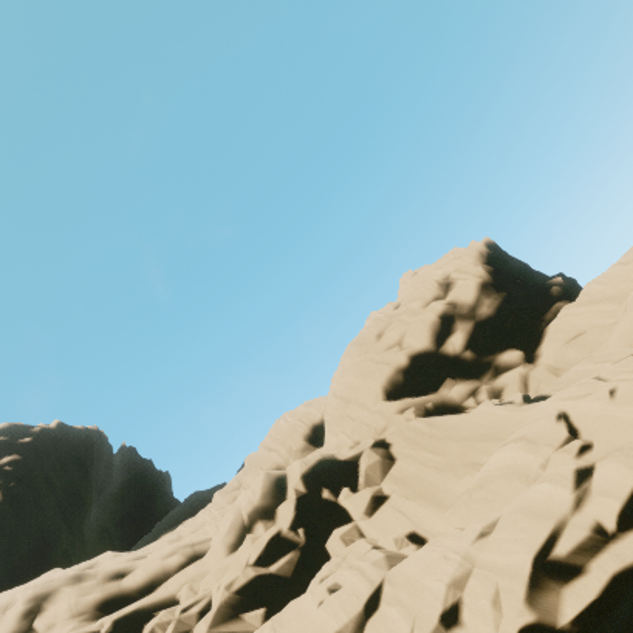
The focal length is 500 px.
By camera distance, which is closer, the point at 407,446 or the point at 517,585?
the point at 517,585

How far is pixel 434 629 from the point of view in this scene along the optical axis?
10.5 metres

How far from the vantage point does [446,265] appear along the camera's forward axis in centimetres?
3164

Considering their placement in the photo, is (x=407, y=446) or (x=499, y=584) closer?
(x=499, y=584)

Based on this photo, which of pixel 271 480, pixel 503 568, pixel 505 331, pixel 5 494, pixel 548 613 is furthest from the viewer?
pixel 5 494

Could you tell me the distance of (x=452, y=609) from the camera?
34.3 feet

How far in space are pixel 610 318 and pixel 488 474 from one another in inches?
435

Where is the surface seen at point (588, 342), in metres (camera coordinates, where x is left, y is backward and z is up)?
(-10.74, -21.59, -1.35)

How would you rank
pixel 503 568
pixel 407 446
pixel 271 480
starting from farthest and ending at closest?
1. pixel 271 480
2. pixel 407 446
3. pixel 503 568

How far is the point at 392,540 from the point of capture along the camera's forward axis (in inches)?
614

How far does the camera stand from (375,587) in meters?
12.8

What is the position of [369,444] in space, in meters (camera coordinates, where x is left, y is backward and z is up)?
(-2.02, -19.63, -5.27)

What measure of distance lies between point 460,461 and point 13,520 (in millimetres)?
38591

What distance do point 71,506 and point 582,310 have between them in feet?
155

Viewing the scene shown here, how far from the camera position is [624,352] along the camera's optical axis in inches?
674

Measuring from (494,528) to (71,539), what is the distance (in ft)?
147

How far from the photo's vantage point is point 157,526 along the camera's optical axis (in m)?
40.4

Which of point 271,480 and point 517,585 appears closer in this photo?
point 517,585

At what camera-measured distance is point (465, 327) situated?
83.5 feet

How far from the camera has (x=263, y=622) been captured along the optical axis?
636 inches

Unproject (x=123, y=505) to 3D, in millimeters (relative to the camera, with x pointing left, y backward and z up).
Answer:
(24069, -56302, -23692)

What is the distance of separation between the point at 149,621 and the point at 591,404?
17173 mm

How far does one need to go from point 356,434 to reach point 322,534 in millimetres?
5008
